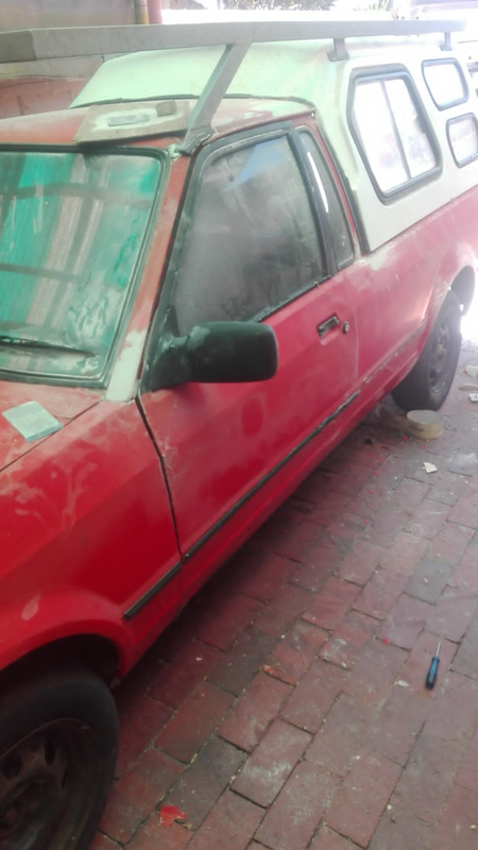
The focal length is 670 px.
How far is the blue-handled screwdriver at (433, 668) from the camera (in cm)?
249.2
